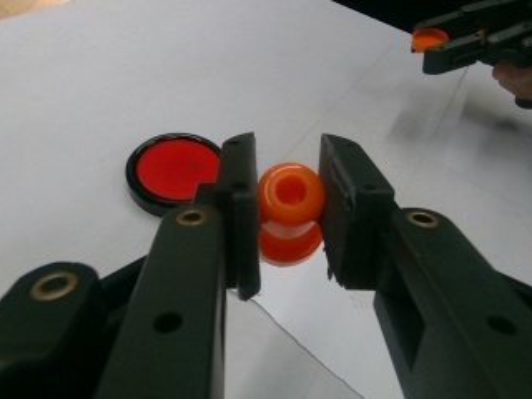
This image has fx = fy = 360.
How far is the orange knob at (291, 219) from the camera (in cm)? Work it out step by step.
Real span ≈ 2.9 cm
Edges: (291, 163), (291, 265)
Apparent span = 265 - 163 = 102 px
Distance = focal length * real span / apparent span = 360 * 2.9 / 102 = 10.2 cm
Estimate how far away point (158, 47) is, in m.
0.350
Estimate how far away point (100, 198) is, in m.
0.225
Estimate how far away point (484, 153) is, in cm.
33.3
